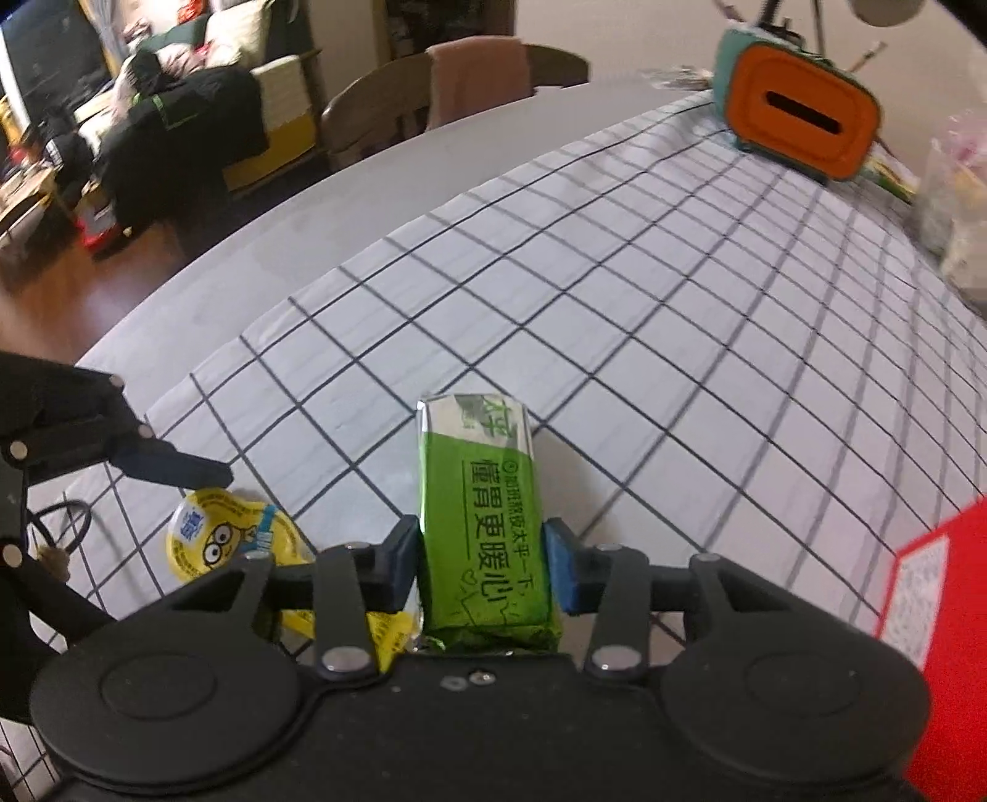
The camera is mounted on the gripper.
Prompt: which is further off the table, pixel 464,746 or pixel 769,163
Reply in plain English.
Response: The one that's higher is pixel 464,746.

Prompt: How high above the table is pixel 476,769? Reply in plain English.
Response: Measured up from the table, pixel 476,769 is at 5.2 inches.

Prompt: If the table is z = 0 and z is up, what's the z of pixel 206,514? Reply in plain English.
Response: Relative to the table, the height of pixel 206,514 is 0.7 inches.

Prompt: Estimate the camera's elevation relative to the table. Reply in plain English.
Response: The camera is 7.3 inches above the table.

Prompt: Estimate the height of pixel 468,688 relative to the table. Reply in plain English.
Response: Pixel 468,688 is 4.8 inches above the table.

